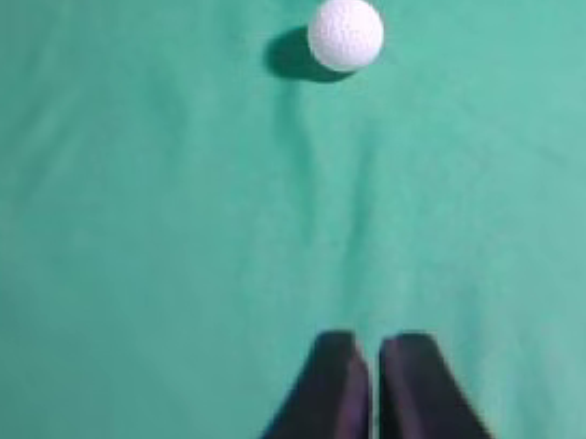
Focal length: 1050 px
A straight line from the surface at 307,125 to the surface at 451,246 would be four inches long.
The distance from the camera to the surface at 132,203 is twenty-one inches.
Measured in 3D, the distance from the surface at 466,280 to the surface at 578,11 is seven inches.
